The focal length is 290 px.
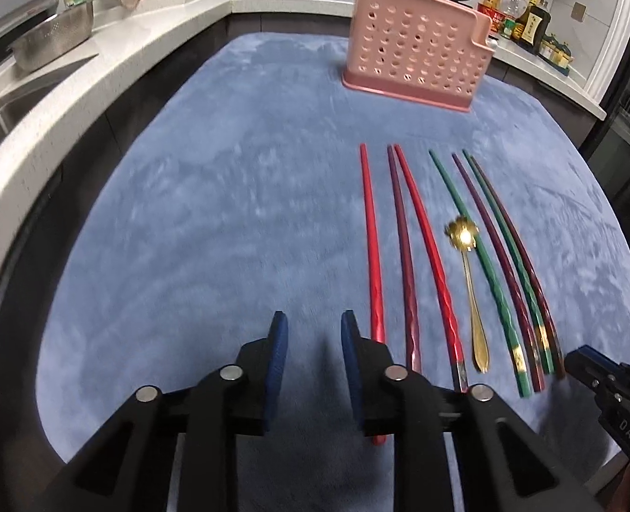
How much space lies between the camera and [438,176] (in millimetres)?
241

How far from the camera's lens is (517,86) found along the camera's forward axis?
0.595 m

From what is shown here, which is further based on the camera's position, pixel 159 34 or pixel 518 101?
pixel 518 101

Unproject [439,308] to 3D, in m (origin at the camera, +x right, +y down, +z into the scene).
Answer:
(0.084, 0.036, 0.177)

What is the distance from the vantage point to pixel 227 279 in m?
0.176

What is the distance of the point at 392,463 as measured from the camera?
0.416ft

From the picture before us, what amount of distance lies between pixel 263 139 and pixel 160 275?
15.3 centimetres

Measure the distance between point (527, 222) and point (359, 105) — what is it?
224 millimetres

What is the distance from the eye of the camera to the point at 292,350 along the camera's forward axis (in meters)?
0.158

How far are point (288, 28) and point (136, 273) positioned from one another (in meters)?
0.708

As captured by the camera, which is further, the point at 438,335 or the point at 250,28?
the point at 250,28

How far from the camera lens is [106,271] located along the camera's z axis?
16.9cm

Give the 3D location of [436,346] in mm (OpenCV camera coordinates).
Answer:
(77, 58, 164)

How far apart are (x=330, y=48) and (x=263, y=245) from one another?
0.399 metres

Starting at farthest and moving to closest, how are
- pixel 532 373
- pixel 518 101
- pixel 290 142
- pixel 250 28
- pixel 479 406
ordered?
pixel 250 28
pixel 518 101
pixel 290 142
pixel 532 373
pixel 479 406

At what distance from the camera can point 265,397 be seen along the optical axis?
72 mm

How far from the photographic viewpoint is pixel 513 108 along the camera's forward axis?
1.198ft

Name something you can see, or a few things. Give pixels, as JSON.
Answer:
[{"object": "sink", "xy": [11, 101]}]
